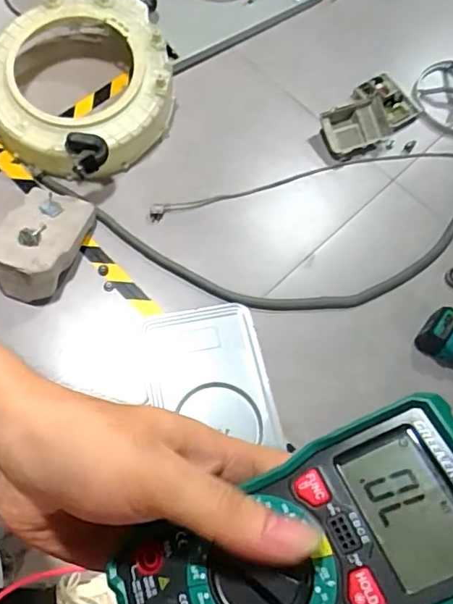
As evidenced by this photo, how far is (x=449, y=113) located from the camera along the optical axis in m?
1.681

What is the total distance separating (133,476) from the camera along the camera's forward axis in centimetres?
17.7

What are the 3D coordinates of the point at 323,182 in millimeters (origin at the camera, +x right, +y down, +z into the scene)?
(269, -337, 1581)

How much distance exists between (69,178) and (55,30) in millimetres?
518

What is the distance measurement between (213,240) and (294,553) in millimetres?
1324

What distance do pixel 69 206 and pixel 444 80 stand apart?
46.06 inches

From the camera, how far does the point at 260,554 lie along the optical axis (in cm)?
17.2

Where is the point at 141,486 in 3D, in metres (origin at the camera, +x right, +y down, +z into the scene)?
(-0.028, 0.061, 0.175)

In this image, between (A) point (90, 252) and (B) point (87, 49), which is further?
(B) point (87, 49)

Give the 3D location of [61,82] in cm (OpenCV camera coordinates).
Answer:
(-51.7, -68.5, 165.6)

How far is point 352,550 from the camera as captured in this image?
0.180 metres

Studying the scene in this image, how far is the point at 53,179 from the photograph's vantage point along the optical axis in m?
1.493

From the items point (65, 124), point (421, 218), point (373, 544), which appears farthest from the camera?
point (421, 218)

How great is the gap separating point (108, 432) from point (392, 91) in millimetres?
1680

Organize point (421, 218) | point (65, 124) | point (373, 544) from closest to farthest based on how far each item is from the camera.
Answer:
point (373, 544)
point (65, 124)
point (421, 218)

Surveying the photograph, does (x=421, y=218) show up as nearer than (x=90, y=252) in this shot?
No

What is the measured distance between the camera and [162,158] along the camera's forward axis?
1604 millimetres

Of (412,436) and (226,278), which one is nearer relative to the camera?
(412,436)

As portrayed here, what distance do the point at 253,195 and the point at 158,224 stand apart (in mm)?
285

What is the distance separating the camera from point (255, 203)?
1.537m

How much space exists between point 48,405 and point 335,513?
11.0 cm

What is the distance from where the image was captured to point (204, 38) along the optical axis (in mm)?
1869

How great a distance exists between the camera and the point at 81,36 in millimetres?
1650
